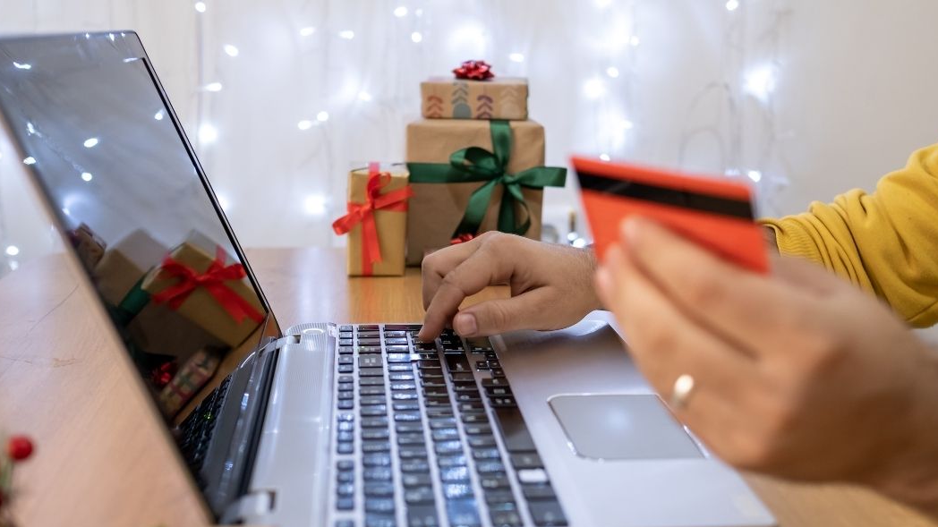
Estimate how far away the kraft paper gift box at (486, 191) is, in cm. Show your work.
Opposite edges: (408, 177), (566, 177)
True size ≈ 21.0 cm
Apparent size = 566 - 408 = 158 px
Focal length ≈ 930 px
Distance = focal length * true size / apparent size = 930 * 21.0 / 158 = 123.6 cm
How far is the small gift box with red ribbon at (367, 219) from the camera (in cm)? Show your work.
Opposite edges: (376, 162), (365, 276)
True size ≈ 14.6 cm
Apparent size = sqrt((376 - 365)^2 + (276 - 162)^2) = 115 px
Distance = focal length * true size / apparent size = 930 * 14.6 / 115 = 118.1 cm
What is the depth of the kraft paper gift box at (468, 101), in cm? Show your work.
Opposite edges: (420, 97), (528, 99)
True size ≈ 14.7 cm
Apparent size = sqrt((528 - 420)^2 + (99 - 97)^2) = 108 px
Distance = focal length * true size / apparent size = 930 * 14.7 / 108 = 126.6 cm
